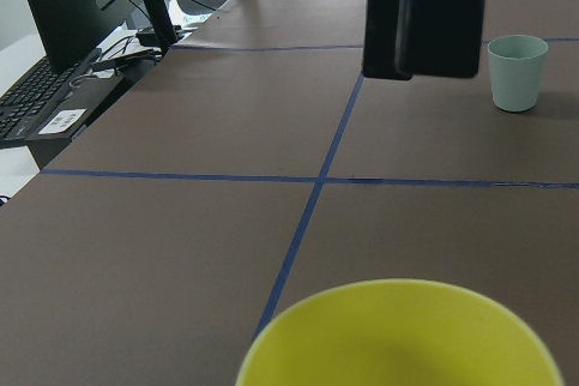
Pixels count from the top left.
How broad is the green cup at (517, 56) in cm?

6.6 centimeters

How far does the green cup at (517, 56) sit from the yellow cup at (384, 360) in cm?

66.9 centimeters

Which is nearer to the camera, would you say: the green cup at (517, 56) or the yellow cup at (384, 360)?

the yellow cup

